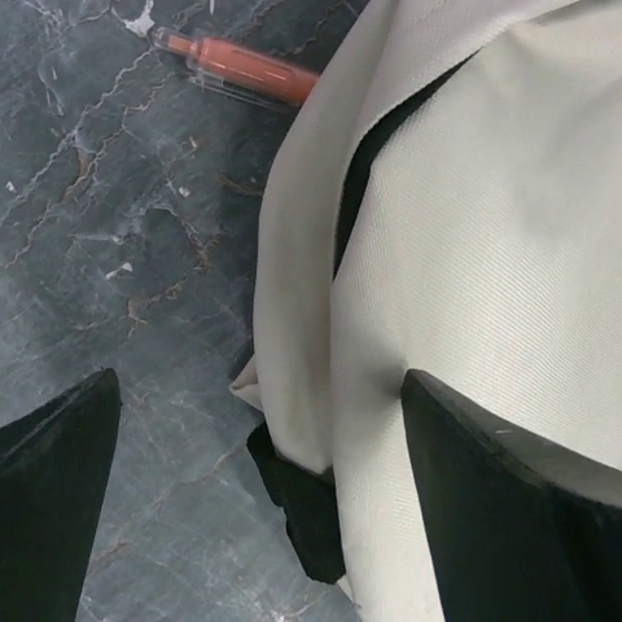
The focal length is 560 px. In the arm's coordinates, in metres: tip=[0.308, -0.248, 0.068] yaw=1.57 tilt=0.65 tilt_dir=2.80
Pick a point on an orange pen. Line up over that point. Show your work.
Orange pen: at (241, 71)
Where the gripper would land: (223, 322)
Offset right in the image ≈ 0.007 m
Offset up in the image ≈ 0.083 m
Image right, in the arm's axes = (cos(yaw), sin(yaw)) = (cos(1.57), sin(1.57)) = (0.001, 1.000)
Image up, in the arm's axes = (-sin(yaw), cos(yaw)) = (-1.000, 0.001)
Move = offset right * image right + offset up * image up = 0.007 * (0.001, 1.000) + 0.083 * (-1.000, 0.001) = (-0.083, 0.007) m
Goal = tip + move = (0.308, -0.248) + (-0.083, 0.007) = (0.225, -0.241) m
Length of the move = sqrt((-0.083)^2 + 0.007^2) = 0.083 m
Lined up already (within 0.02 m)? 0.083 >= 0.02, so no
